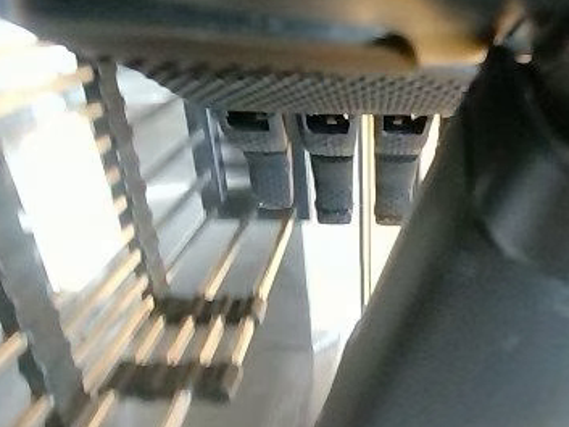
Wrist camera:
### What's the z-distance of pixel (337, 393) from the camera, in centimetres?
About 6.0 centimetres

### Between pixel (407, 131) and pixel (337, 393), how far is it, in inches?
About 3.9 inches

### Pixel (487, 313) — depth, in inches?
About 1.8 inches

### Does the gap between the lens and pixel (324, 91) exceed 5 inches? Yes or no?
No

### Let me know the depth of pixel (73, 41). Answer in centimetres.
About 6.2 centimetres

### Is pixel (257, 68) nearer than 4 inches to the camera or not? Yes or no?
Yes

